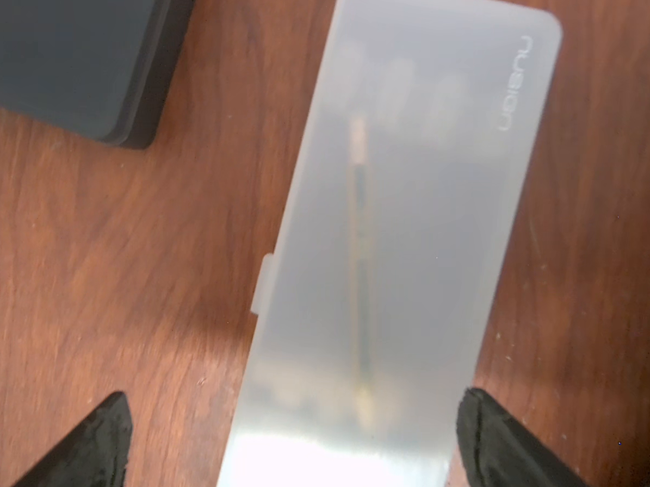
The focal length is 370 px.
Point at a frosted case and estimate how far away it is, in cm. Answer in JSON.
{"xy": [405, 223], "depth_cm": 11.9}
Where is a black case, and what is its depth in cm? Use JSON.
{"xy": [65, 8], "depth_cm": 12.6}
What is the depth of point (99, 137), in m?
0.125
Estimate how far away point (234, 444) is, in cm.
11.8
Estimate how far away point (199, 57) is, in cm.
14.6
